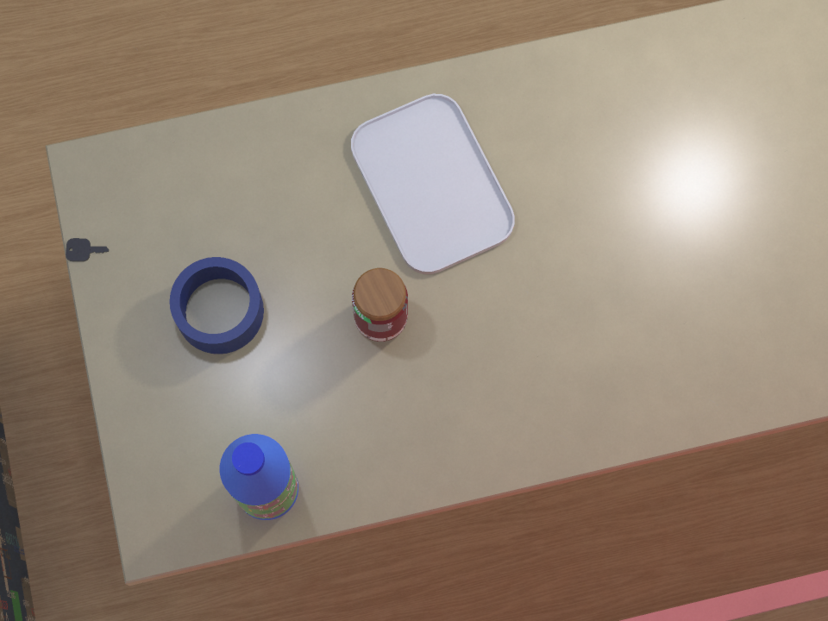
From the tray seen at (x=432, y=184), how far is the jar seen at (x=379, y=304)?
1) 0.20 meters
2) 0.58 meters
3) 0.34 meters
1
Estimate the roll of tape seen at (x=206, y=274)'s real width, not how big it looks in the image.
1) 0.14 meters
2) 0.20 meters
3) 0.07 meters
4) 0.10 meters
4
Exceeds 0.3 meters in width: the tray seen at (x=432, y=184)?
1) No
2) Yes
1
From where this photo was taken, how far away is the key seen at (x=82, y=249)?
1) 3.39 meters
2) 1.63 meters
2
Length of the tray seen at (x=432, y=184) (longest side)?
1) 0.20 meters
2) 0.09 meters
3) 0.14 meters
1
